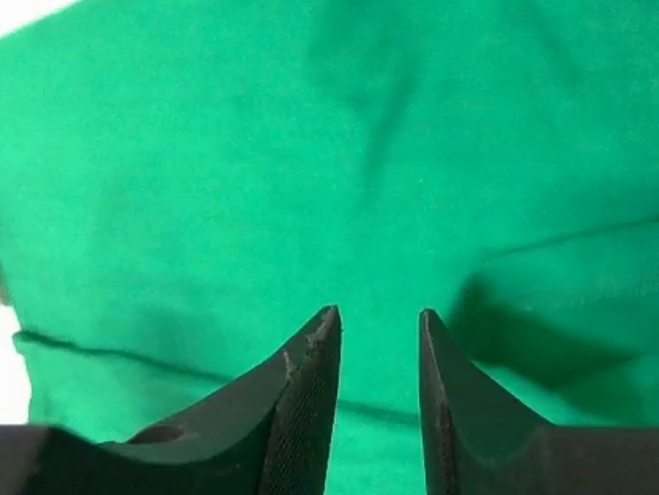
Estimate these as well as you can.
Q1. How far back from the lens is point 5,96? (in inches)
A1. 15.3 in

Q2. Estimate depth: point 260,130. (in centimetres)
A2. 26.4 cm

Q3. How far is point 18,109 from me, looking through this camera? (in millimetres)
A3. 384 mm

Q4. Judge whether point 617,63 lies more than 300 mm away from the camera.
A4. No

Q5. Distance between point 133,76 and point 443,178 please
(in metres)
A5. 0.171 m

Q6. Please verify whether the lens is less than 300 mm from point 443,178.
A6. Yes

